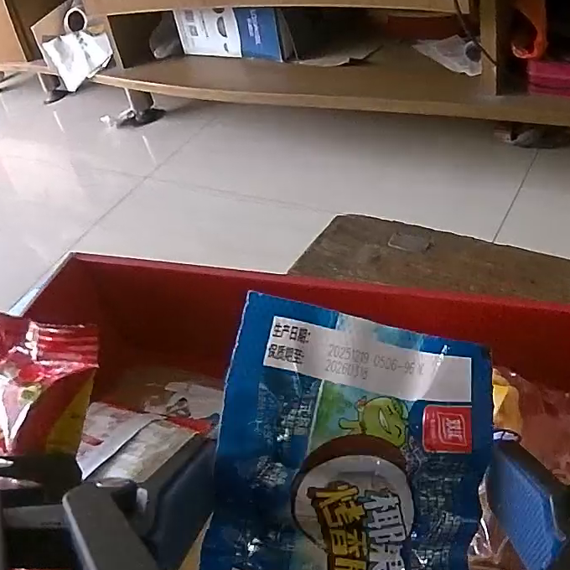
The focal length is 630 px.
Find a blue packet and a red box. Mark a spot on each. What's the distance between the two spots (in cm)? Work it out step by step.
Blue packet: at (355, 433), depth ≈ 13.3 cm
Red box: at (156, 312), depth ≈ 30.6 cm
Gap across the image ≈ 10.2 cm
Depth gap = 30.6 - 13.3 = 17.3 cm
Straight-line distance = sqrt(gap across the image^2 + depth gap^2) = sqrt(10.2^2 + 17.3^2) = 20.1 cm
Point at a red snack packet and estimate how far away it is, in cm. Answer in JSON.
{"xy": [25, 380], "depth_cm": 18.0}
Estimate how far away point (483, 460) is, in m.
0.136
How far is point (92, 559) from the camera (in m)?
0.069
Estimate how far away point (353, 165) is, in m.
0.915
